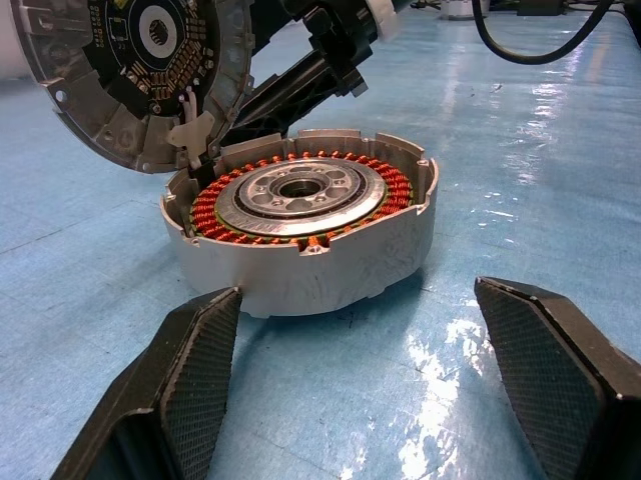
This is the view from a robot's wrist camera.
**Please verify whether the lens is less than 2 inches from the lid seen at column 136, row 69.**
no

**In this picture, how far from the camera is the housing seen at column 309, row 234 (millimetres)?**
Approximately 111 millimetres.

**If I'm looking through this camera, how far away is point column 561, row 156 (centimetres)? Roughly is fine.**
Depth: 20 centimetres.

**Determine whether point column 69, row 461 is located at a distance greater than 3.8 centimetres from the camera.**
yes

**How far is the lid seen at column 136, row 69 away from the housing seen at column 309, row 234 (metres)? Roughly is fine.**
Close to 0.07 metres.

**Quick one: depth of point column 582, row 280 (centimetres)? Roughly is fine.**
It's 13 centimetres away.

